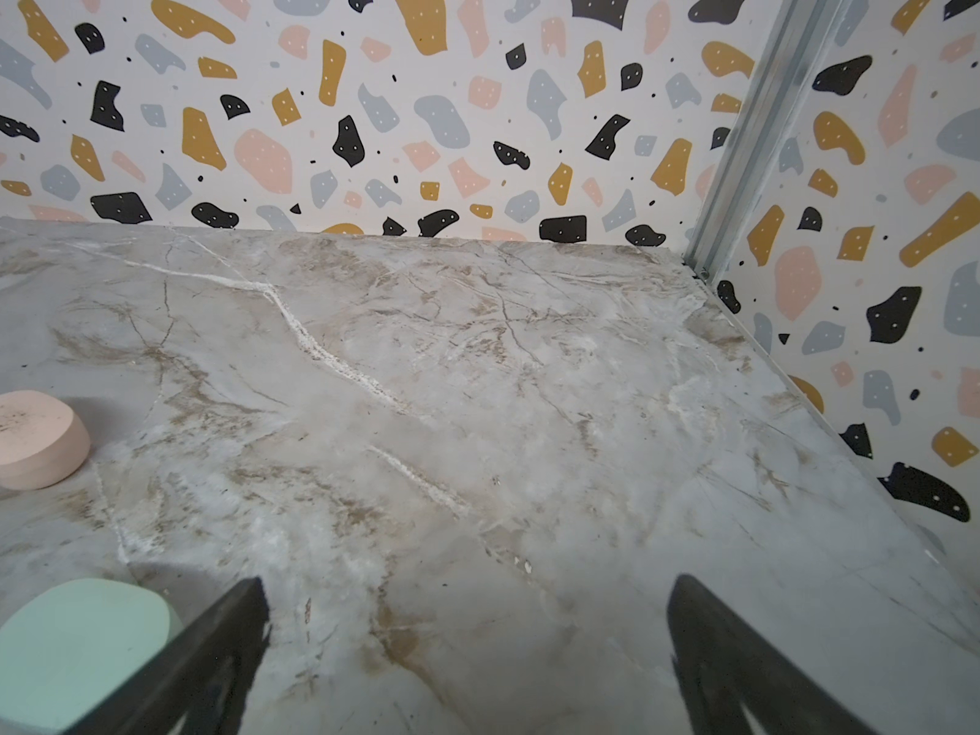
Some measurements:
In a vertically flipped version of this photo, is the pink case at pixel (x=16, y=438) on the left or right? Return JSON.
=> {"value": "left"}
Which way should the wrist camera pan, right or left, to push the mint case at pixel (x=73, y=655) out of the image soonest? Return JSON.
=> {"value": "right"}
